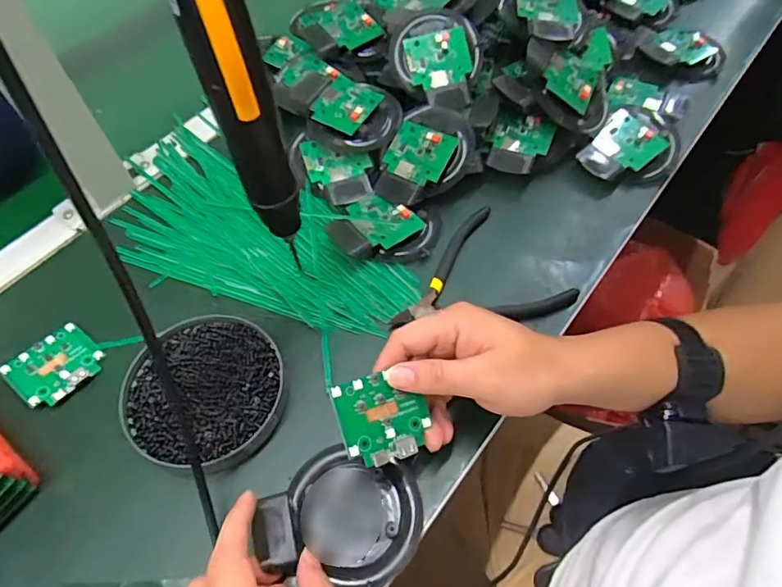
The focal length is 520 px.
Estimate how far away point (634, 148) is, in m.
0.49
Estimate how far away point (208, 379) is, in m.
0.36
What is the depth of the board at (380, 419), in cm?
32.3
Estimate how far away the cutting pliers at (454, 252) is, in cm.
42.5
